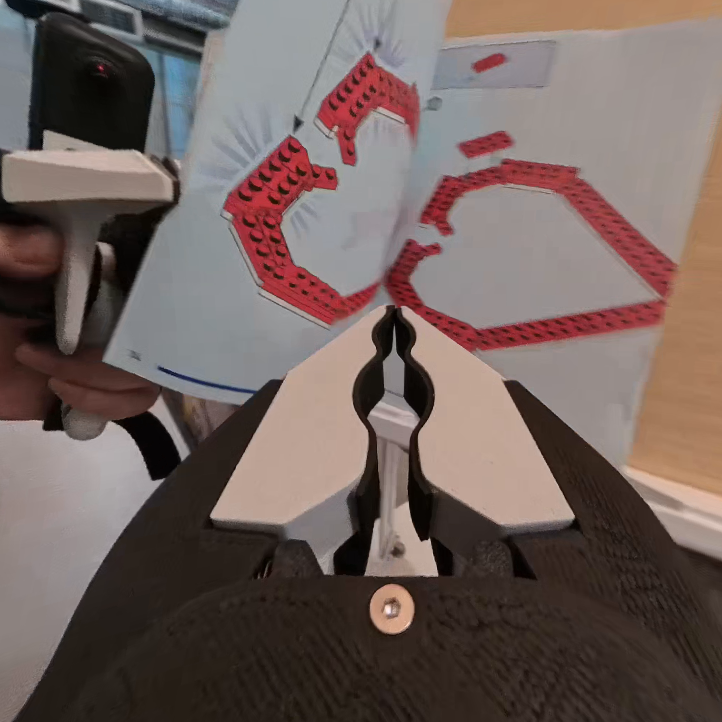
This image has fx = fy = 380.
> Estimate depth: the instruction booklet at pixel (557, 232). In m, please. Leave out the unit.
0.142
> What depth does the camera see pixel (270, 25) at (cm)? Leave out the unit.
8.9
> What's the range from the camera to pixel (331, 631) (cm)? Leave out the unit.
5.0
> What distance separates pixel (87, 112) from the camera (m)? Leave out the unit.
0.191
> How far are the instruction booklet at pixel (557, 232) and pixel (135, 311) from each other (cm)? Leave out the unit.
14.5
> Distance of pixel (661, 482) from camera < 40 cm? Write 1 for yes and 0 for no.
1
